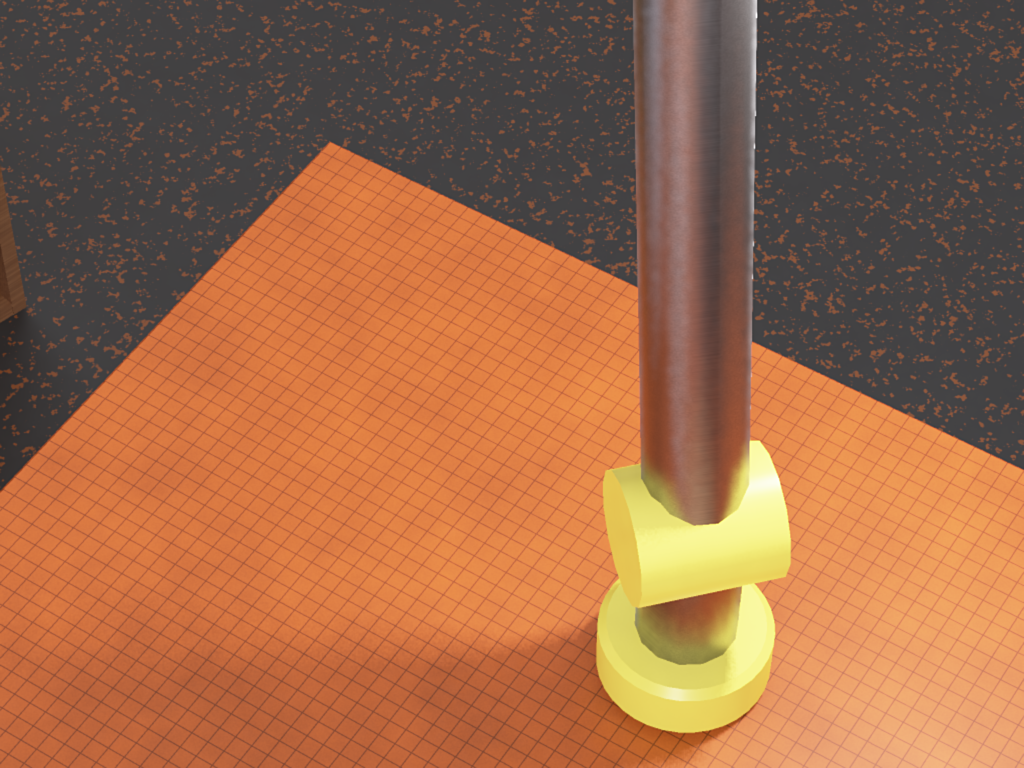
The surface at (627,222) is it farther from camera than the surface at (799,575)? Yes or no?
Yes.
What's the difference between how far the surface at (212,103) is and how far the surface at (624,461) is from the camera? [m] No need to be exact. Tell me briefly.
It's 1.2 m deeper.
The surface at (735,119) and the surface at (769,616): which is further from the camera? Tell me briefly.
the surface at (769,616)
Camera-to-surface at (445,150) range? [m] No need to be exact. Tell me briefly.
Looks like 2.6 m.
